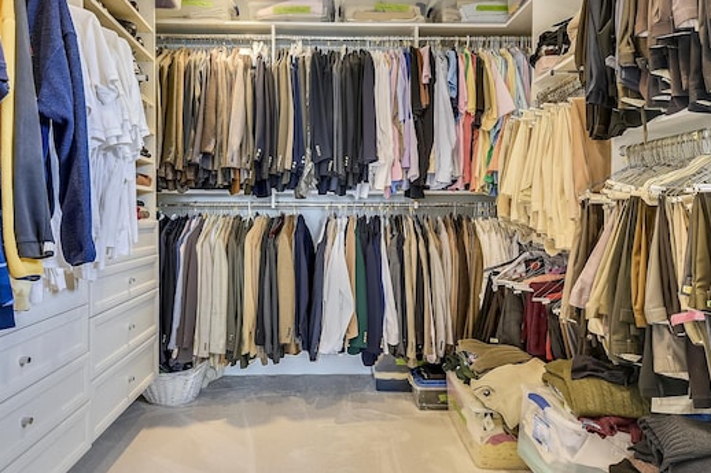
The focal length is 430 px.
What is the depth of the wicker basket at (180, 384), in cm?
243.9
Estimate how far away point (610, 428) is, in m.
1.38
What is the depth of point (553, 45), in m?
2.06
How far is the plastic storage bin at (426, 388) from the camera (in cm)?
242.2
